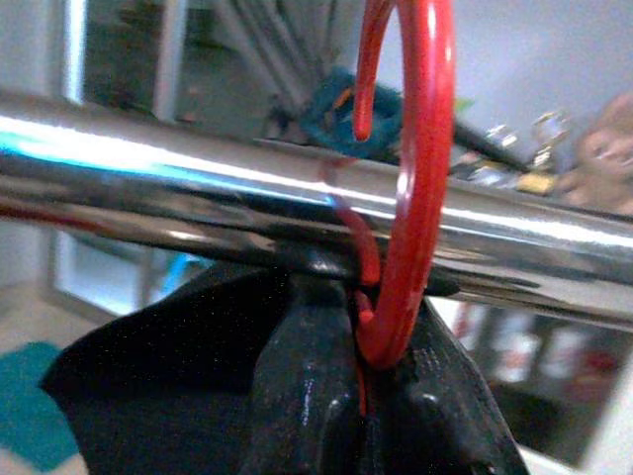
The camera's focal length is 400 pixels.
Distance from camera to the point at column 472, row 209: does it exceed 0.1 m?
No.
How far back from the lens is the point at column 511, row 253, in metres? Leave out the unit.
0.081
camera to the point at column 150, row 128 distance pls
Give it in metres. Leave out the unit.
0.084
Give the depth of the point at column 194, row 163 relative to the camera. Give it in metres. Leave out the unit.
0.080
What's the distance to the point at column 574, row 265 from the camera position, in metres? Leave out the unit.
0.082
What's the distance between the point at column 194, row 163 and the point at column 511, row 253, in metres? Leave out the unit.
0.067
